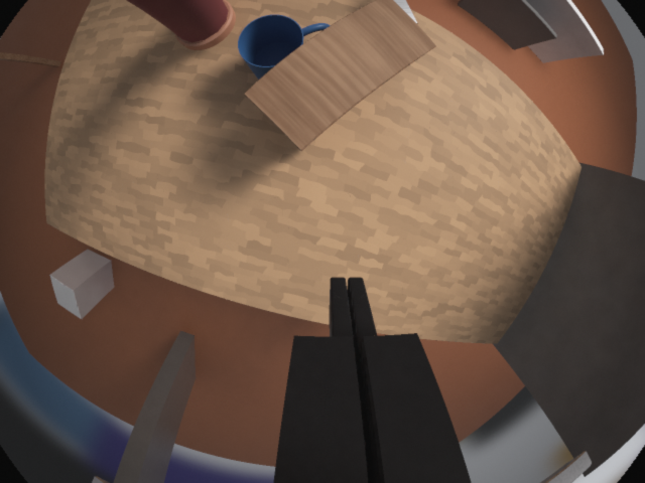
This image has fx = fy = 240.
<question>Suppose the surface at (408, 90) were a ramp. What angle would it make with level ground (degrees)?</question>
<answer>0</answer>
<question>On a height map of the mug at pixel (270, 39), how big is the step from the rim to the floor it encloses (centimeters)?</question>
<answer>7.5</answer>
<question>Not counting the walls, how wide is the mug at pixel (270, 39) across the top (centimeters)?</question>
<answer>6.8</answer>
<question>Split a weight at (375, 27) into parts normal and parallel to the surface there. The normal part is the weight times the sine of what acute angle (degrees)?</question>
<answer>90</answer>
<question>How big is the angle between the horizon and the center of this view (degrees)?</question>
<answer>68</answer>
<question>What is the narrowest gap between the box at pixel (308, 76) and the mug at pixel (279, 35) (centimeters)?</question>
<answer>0.7</answer>
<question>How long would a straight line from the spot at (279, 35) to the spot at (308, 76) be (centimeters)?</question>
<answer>13.3</answer>
